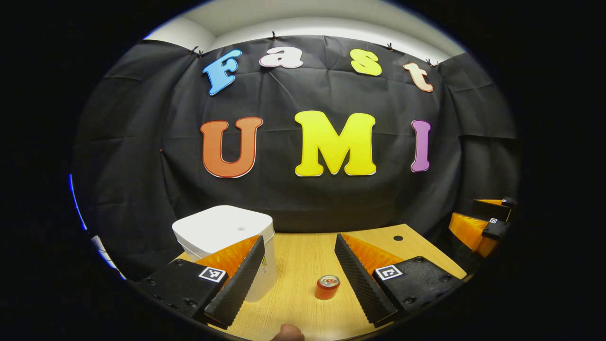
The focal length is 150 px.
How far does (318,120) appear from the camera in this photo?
1.939ft

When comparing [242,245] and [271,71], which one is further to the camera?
[271,71]

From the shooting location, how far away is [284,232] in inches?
27.07

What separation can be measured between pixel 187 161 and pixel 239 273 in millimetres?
752

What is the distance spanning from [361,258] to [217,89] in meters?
0.899

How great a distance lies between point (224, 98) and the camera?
1.943ft

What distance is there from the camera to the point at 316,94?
58.8cm

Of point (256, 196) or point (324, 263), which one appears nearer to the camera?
point (324, 263)

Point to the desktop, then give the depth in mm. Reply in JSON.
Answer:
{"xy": [298, 255], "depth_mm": 528}

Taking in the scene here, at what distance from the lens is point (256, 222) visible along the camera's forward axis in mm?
315

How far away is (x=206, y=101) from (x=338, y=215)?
0.936 m

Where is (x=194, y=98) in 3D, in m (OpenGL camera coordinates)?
(-0.591, 0.475, -0.571)

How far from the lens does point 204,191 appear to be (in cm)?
61.8

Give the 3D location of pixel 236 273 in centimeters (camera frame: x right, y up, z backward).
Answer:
(-4.3, -7.4, -7.2)

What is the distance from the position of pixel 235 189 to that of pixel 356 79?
83.9 centimetres

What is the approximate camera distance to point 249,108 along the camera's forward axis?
23.60 inches

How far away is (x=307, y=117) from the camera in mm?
591

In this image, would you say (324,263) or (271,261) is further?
(324,263)
